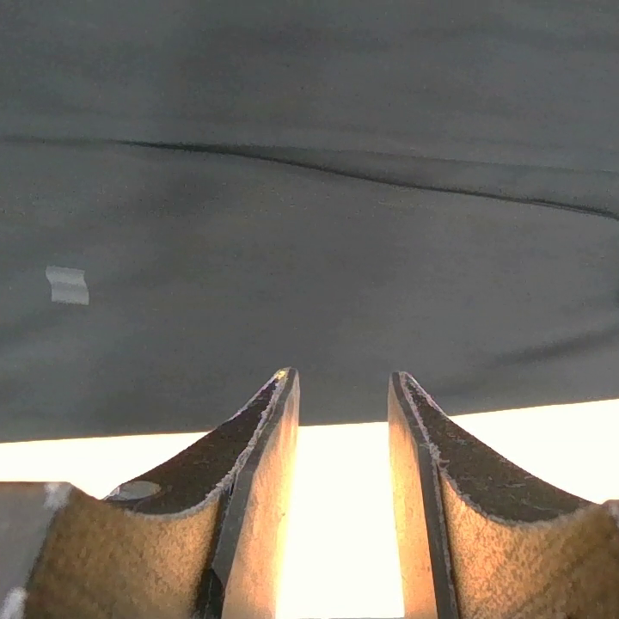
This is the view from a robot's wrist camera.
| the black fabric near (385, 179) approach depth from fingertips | 129 mm |
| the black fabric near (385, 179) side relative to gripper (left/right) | Right |
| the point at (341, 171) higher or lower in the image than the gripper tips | Higher |
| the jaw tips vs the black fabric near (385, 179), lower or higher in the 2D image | Lower |
